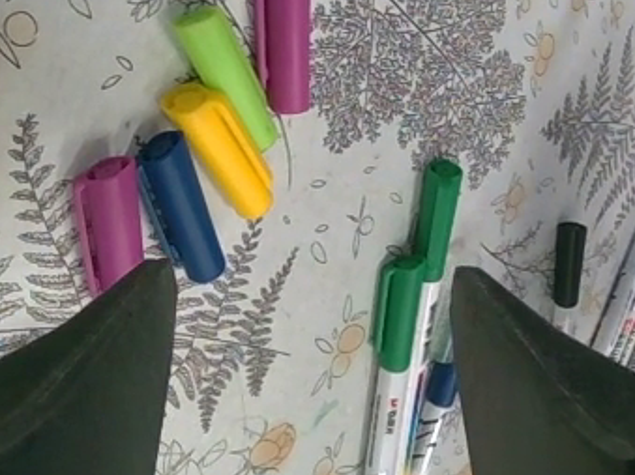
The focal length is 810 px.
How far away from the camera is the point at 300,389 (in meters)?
0.269

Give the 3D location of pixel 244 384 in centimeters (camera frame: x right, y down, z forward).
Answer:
(-2.2, 4.4, 25.0)

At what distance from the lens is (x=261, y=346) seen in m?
0.249

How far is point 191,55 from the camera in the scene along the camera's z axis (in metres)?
0.186

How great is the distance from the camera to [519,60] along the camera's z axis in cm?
29.0

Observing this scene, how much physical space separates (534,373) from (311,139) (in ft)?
0.488

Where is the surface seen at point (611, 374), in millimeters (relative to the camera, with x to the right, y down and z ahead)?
(34, 16, 94)

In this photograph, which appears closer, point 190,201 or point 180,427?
point 190,201

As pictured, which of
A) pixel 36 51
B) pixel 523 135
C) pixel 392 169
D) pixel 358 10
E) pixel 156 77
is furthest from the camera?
pixel 523 135

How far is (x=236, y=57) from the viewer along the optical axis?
0.191 metres

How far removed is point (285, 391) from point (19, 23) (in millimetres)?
146

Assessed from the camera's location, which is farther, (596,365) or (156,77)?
(156,77)

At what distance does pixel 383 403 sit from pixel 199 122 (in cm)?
14.1

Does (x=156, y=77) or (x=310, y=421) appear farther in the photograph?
(x=310, y=421)

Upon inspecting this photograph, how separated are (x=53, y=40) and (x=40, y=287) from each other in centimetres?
5.8

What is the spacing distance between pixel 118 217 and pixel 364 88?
0.091m

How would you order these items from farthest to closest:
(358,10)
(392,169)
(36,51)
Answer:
(392,169) → (358,10) → (36,51)

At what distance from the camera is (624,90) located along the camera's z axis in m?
0.353

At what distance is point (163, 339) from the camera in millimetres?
140

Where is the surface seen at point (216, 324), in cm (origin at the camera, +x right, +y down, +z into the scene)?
(-2.9, 2.4, 23.3)

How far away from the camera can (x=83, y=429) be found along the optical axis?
0.303 ft

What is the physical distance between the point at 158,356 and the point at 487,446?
5.4cm

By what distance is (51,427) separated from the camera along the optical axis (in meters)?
0.082
